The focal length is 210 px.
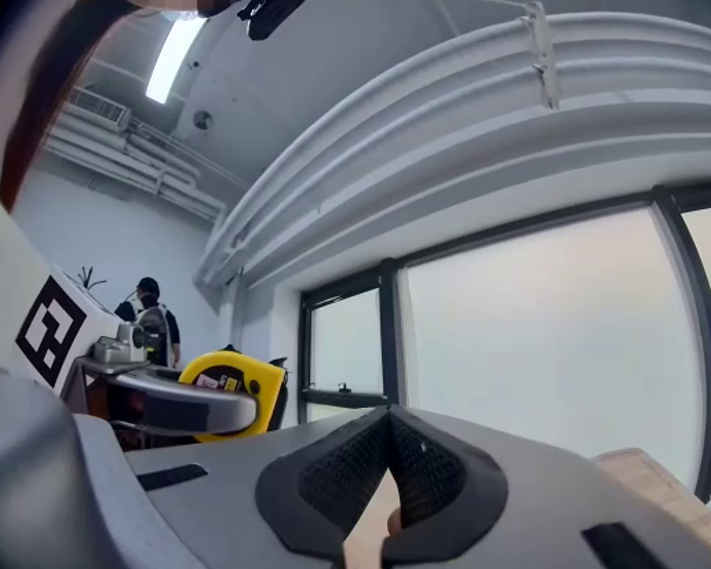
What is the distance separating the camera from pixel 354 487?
0.206ft

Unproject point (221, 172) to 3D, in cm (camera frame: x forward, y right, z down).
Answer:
(222.5, -162.5, -134.3)

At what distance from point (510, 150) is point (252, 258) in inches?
71.66

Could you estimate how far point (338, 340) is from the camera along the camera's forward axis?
1514 mm

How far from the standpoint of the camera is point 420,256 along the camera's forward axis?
1.221 metres

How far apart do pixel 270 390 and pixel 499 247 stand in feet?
3.990

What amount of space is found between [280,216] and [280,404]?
4.237 feet

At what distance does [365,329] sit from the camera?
4.488 ft

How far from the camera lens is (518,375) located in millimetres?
731

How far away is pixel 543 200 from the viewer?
0.716 m

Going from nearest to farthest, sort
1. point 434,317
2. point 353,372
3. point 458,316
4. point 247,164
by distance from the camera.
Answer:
1. point 458,316
2. point 434,317
3. point 353,372
4. point 247,164

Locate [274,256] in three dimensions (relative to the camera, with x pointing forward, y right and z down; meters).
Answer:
(1.782, -0.694, -0.242)

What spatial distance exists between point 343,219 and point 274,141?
1459mm

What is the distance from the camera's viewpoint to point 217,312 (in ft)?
7.070

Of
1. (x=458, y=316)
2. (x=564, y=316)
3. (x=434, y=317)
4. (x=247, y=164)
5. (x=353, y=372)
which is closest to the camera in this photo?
(x=564, y=316)

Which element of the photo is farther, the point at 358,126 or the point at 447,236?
the point at 447,236

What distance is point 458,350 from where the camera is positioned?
965 mm

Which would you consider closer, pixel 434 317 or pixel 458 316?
pixel 458 316

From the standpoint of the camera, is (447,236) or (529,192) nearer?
(529,192)

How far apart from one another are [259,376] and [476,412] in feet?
3.563

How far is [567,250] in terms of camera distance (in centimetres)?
72.2

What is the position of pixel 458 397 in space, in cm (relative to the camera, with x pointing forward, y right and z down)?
(88.6, 51.6, 57.8)

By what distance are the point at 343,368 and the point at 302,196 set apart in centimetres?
113.1
